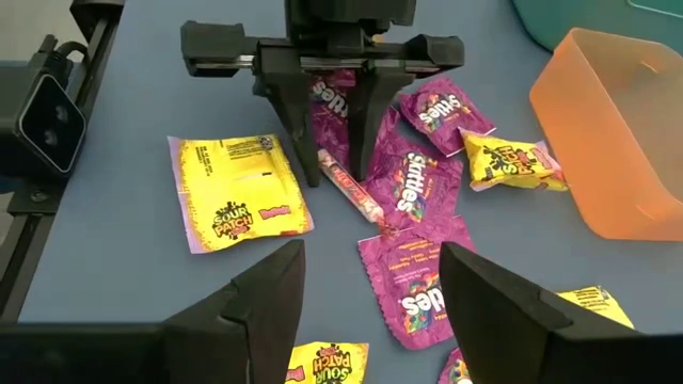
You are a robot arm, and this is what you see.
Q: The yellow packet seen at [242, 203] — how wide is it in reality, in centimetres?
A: Around 7 cm, I'd say.
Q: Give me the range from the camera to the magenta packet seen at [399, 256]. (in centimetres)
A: Somewhere near 23 cm.
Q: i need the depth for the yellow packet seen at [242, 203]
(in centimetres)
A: Its depth is about 21 cm.
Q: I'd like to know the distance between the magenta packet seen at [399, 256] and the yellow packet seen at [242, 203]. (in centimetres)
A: Roughly 11 cm.
